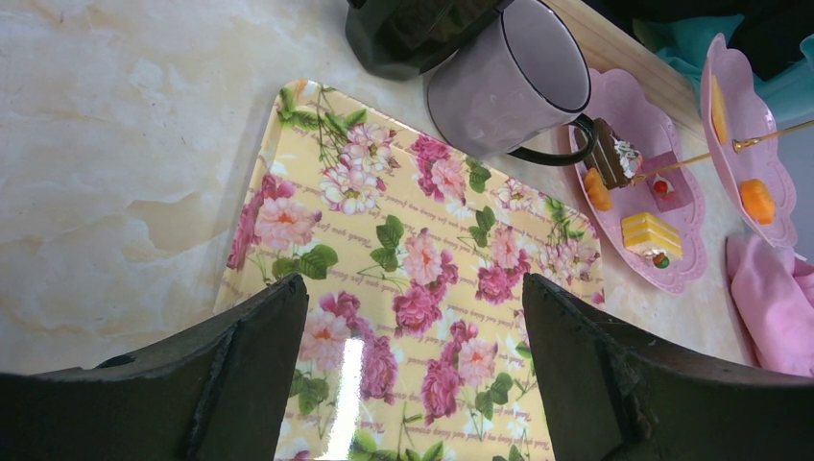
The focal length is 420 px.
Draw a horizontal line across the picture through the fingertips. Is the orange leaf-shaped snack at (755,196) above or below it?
The orange leaf-shaped snack at (755,196) appears above the fingertips in the picture.
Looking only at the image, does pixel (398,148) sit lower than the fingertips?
No.
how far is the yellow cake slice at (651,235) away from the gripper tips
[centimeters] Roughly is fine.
Estimated at 34cm.
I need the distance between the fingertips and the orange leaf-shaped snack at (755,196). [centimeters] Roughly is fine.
That's about 35cm.
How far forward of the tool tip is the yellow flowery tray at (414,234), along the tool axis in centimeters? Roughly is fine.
Roughly 9cm ahead of the tips.
